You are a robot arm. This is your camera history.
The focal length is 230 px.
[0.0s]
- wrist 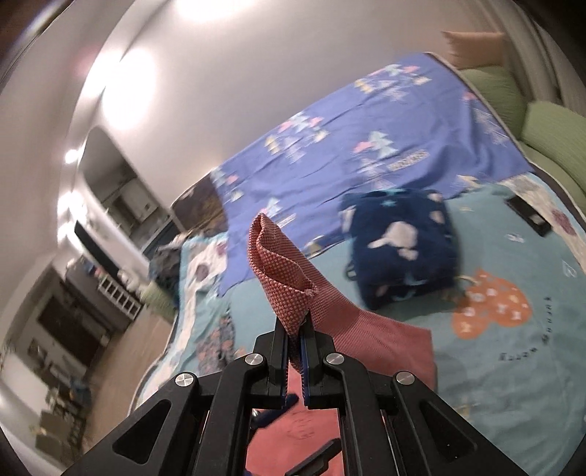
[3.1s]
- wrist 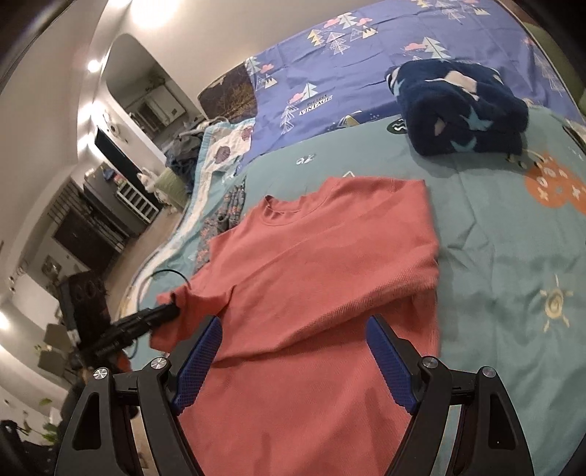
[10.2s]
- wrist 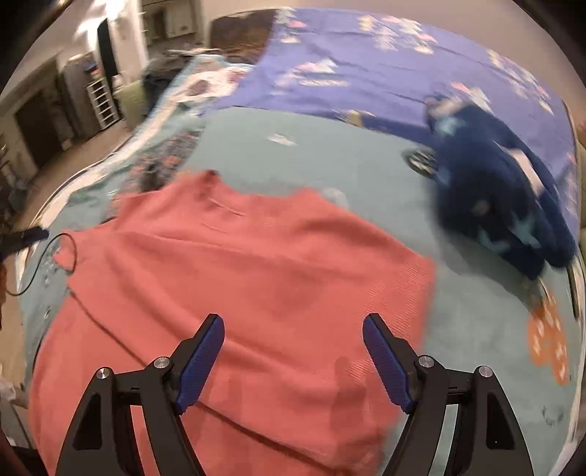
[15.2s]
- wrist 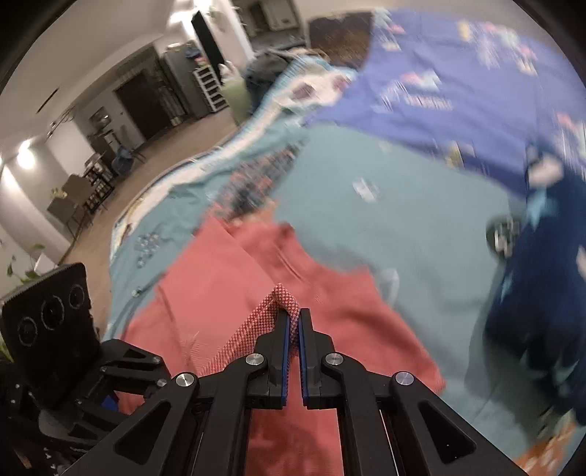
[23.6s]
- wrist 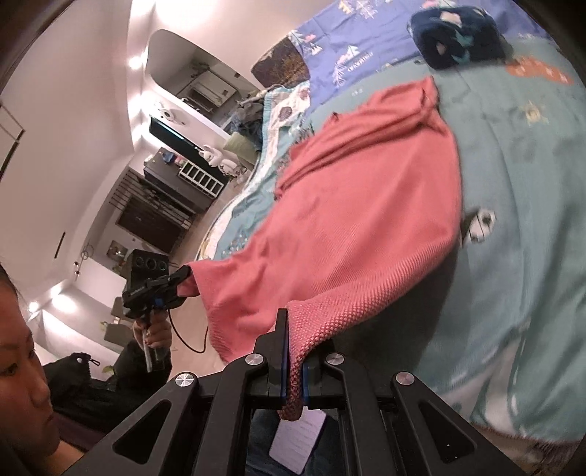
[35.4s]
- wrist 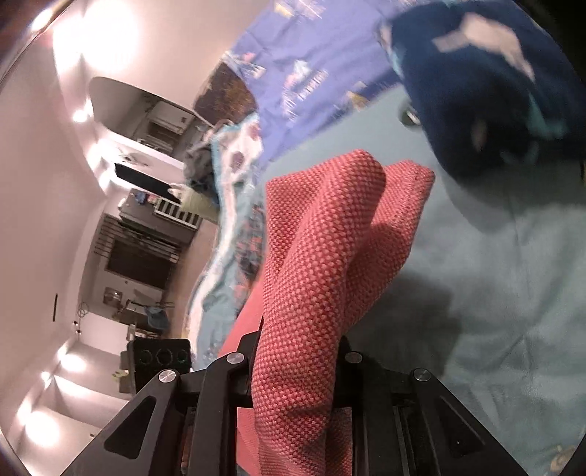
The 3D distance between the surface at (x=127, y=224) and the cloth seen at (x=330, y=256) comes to 480 centimetres.
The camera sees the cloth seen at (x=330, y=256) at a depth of 7 centimetres.
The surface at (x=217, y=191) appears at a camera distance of 110 centimetres.
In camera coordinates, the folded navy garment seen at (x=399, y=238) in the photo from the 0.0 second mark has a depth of 36 centimetres.
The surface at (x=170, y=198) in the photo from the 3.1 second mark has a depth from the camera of 112 centimetres.
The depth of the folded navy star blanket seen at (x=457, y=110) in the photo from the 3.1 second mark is 18 centimetres.
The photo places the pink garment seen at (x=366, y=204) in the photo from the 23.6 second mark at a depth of 21 centimetres.
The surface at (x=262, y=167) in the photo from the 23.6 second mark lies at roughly 112 centimetres from the camera.
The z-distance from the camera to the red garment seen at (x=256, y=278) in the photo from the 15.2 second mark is 25 centimetres.
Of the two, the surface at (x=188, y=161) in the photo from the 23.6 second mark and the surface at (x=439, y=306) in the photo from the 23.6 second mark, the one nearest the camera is the surface at (x=439, y=306) in the photo from the 23.6 second mark.
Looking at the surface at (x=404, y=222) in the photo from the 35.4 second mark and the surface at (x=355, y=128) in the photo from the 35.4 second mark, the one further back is the surface at (x=355, y=128) in the photo from the 35.4 second mark.
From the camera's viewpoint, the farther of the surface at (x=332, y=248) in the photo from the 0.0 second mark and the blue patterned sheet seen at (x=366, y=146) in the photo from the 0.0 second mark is the blue patterned sheet seen at (x=366, y=146) in the photo from the 0.0 second mark.
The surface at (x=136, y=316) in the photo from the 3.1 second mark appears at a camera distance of 18 centimetres.
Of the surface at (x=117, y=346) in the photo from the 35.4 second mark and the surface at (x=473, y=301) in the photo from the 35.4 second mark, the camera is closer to the surface at (x=473, y=301) in the photo from the 35.4 second mark.
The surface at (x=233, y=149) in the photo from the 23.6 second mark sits 124 centimetres from the camera.
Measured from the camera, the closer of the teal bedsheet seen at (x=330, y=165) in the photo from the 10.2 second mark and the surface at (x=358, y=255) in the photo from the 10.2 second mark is the surface at (x=358, y=255) in the photo from the 10.2 second mark.
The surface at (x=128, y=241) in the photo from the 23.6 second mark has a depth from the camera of 383 centimetres.
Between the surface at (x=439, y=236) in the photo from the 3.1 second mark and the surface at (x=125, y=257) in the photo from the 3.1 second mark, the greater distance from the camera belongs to the surface at (x=125, y=257) in the photo from the 3.1 second mark.
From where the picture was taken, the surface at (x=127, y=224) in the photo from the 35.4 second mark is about 351 centimetres away.
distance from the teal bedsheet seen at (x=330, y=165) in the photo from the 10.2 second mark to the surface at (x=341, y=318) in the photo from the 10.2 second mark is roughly 19 centimetres
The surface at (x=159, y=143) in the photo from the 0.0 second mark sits 130 centimetres from the camera.
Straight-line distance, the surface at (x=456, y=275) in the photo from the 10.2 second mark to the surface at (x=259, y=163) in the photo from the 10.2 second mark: 25 centimetres.
